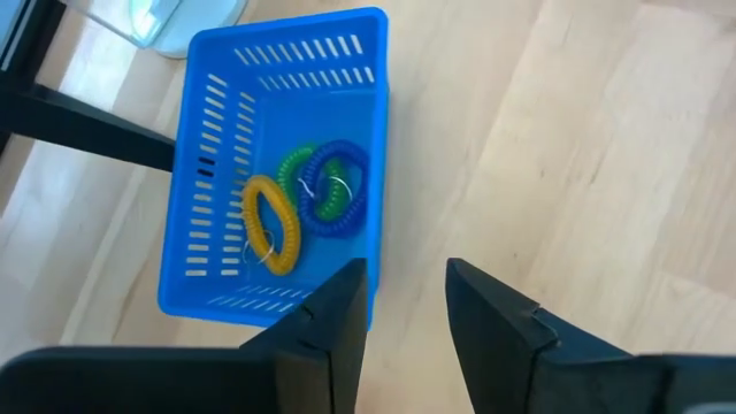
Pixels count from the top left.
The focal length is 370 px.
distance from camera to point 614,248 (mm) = 185
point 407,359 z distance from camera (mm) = 205
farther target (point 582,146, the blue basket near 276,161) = blue basket near 276,161
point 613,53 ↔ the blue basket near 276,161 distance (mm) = 203
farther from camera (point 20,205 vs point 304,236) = point 20,205
